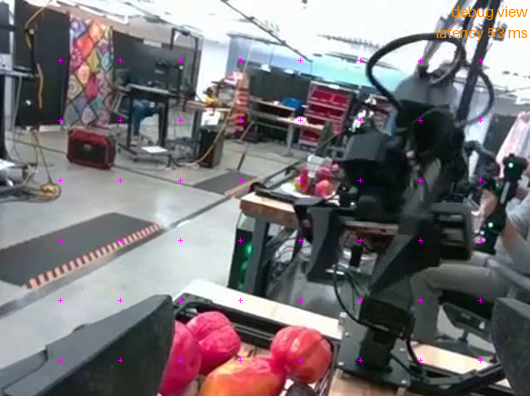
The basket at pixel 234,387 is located thirty-nine centimetres from the end effector's fingertips.
